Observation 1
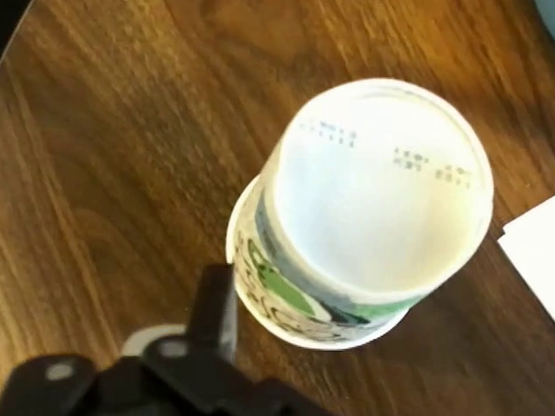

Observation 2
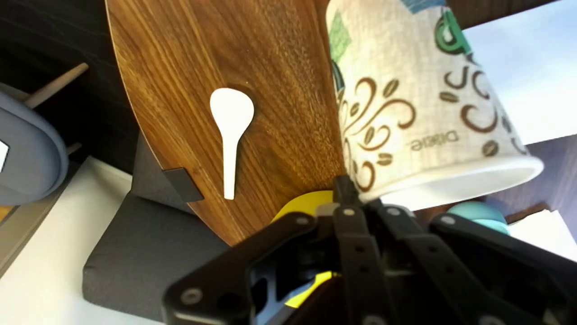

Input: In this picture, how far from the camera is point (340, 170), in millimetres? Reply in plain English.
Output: Maybe 332 mm.
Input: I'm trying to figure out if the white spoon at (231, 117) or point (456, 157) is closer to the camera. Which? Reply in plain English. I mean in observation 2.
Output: It looks like point (456, 157) is nearer.
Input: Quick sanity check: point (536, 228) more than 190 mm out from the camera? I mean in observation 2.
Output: Yes.
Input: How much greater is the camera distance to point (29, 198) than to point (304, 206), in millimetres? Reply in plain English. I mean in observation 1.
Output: Roughly 115 mm.
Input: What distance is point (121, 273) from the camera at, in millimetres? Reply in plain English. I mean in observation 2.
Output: The camera is 1287 mm from point (121, 273).
